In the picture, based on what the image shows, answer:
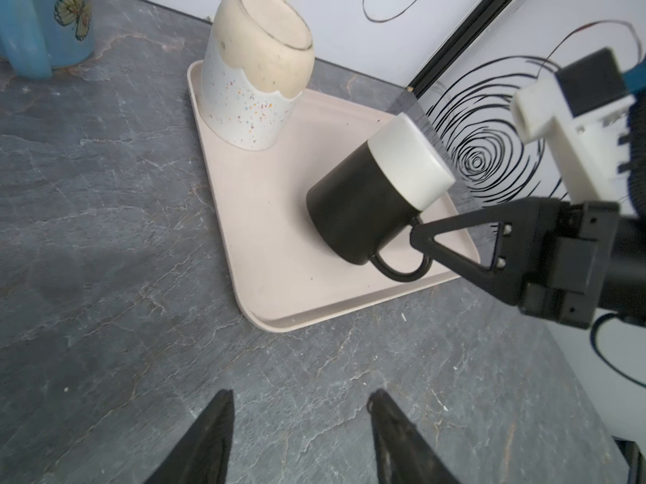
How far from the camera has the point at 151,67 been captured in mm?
250

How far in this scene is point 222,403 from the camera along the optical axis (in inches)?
3.16

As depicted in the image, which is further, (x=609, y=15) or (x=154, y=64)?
(x=609, y=15)

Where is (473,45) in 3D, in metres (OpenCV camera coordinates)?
(0.302, -0.374, 0.582)

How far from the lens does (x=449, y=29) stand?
0.567 metres

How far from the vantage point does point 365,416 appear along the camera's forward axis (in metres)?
0.225

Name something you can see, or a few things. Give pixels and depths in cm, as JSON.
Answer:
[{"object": "beige tray", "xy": [266, 235], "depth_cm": 24.1}, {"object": "black mug", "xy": [354, 209], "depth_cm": 22.9}]

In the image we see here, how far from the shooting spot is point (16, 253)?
0.143m

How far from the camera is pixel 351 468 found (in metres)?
0.201

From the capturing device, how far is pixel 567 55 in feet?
1.597

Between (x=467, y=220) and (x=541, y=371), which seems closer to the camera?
(x=467, y=220)

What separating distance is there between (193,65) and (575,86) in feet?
0.982

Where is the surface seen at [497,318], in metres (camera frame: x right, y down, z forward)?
(0.249, 0.103, 0.410)

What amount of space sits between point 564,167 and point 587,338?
0.468 meters

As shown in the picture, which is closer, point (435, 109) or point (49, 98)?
point (49, 98)

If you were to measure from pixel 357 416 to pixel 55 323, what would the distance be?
214 millimetres

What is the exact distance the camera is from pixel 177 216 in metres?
0.205

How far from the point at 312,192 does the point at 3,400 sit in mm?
231
